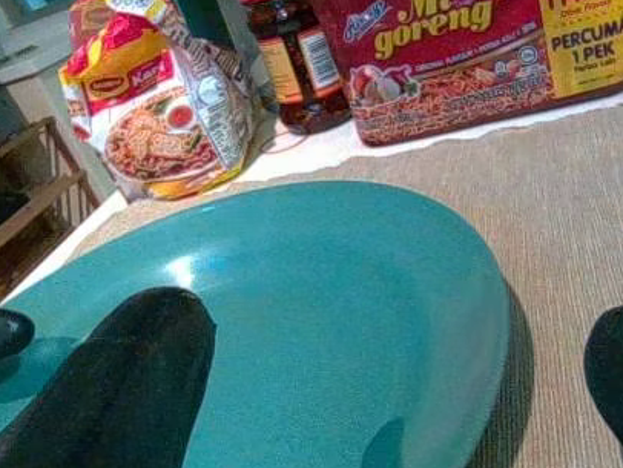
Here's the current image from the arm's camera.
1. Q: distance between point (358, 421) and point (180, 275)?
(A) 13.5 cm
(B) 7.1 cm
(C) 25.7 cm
A
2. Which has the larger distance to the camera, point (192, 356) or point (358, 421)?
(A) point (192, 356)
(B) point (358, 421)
B
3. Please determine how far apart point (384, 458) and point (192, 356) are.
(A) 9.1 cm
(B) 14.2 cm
A
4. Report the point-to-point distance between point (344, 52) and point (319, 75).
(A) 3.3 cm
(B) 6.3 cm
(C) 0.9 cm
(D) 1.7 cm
B
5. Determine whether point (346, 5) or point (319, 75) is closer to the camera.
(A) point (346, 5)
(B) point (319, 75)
A
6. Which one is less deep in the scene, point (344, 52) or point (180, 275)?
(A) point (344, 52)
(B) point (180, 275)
B
